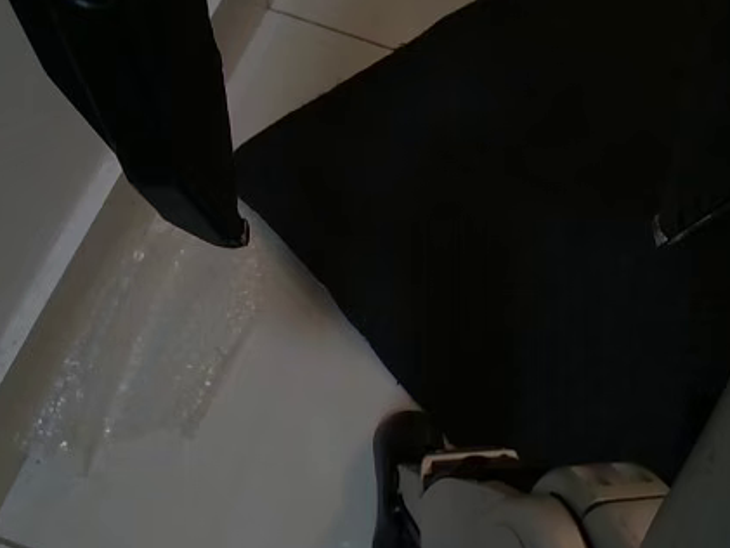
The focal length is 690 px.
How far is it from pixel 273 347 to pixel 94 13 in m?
0.55

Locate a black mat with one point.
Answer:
(567, 150)

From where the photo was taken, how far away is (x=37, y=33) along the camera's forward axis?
7.3cm

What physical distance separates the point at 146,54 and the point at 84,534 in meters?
0.56

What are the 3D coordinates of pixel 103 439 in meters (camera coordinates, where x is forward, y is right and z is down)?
(0.569, -0.217, 0.138)

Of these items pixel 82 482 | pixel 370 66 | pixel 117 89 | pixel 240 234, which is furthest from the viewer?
pixel 370 66

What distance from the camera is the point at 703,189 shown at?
0.330ft

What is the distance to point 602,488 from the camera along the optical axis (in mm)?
224

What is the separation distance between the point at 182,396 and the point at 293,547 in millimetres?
158

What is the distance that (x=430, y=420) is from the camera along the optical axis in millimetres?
603

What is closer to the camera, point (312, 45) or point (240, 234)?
point (240, 234)

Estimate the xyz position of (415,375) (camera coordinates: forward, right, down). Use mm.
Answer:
(615, 46, 93)

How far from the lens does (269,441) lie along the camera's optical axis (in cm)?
58.3

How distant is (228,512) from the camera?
1.835 feet

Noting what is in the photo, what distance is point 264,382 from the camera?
23.63 inches

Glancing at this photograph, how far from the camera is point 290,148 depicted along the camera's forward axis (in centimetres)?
68.7

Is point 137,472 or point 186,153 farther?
point 137,472

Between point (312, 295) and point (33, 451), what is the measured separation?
0.874 ft
